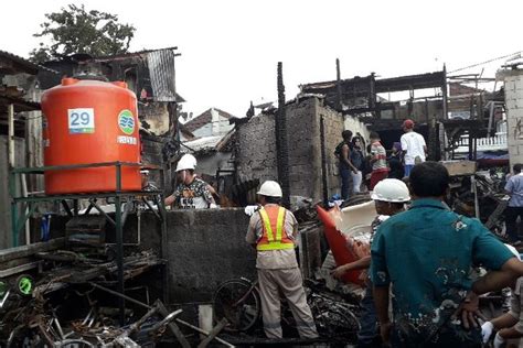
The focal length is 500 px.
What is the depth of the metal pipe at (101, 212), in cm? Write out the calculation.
Endpoints: (90, 201), (115, 225)
Physical size: about 39.0 cm
Apparent size = sqrt((115 - 90)^2 + (225 - 201)^2) = 35 px
Distance = focal length * physical size / apparent size = 500 * 39.0 / 35 = 557.1 cm
